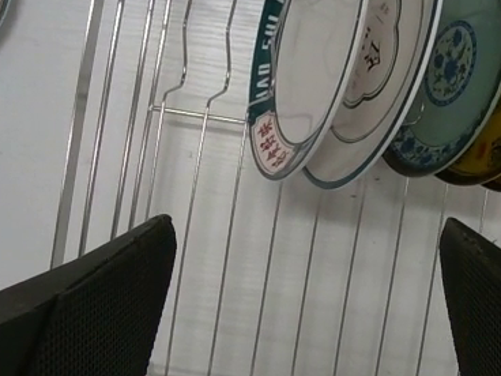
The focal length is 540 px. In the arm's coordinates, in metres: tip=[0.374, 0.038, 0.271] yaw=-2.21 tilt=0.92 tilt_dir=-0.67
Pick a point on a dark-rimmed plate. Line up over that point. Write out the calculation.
Dark-rimmed plate: pixel (308, 26)
Where the gripper would land: (307, 201)
Gap right in the image: about 0.000 m
Gap up in the image: about 0.114 m
Image right, in the arm's axes = (cos(yaw), sin(yaw)) = (cos(-2.21), sin(-2.21)) = (-0.597, -0.803)
Image up, in the arm's axes = (-sin(yaw), cos(yaw)) = (0.803, -0.597)
Move = gap right * image right + gap up * image up = 0.000 * (-0.597, -0.803) + 0.114 * (0.803, -0.597) = (0.092, -0.068) m
Target = tip + move = (0.374, 0.038) + (0.092, -0.068) = (0.466, -0.030) m
Distance to move = sqrt(0.092^2 + (-0.068)^2) = 0.114 m
Lined up already (within 0.02 m)? 0.114 >= 0.02, so no
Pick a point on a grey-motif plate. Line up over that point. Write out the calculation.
Grey-motif plate: pixel (390, 40)
Where the gripper would land: (307, 201)
Gap right in the image: about 0.044 m
Gap up in the image: about 0.091 m
Image right, in the arm's axes = (cos(yaw), sin(yaw)) = (cos(-2.21), sin(-2.21)) = (-0.597, -0.803)
Image up, in the arm's axes = (-sin(yaw), cos(yaw)) = (0.803, -0.597)
Move = gap right * image right + gap up * image up = 0.044 * (-0.597, -0.803) + 0.091 * (0.803, -0.597) = (0.047, -0.090) m
Target = tip + move = (0.374, 0.038) + (0.047, -0.090) = (0.421, -0.052) m
Distance to move = sqrt(0.047^2 + (-0.090)^2) = 0.102 m
Lined up already (within 0.02 m)? 0.102 >= 0.02, so no
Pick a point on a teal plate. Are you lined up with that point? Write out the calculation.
Teal plate: pixel (464, 53)
Where the gripper would land: (307, 201)
Gap right in the image: about 0.094 m
Gap up in the image: about 0.092 m
Image right, in the arm's axes = (cos(yaw), sin(yaw)) = (cos(-2.21), sin(-2.21)) = (-0.597, -0.803)
Image up, in the arm's axes = (-sin(yaw), cos(yaw)) = (0.803, -0.597)
Move = gap right * image right + gap up * image up = 0.094 * (-0.597, -0.803) + 0.092 * (0.803, -0.597) = (0.018, -0.130) m
Target = tip + move = (0.374, 0.038) + (0.018, -0.130) = (0.392, -0.092) m
Distance to move = sqrt(0.018^2 + (-0.130)^2) = 0.131 m
Lined up (within 0.02 m)? 0.131 >= 0.02, so no
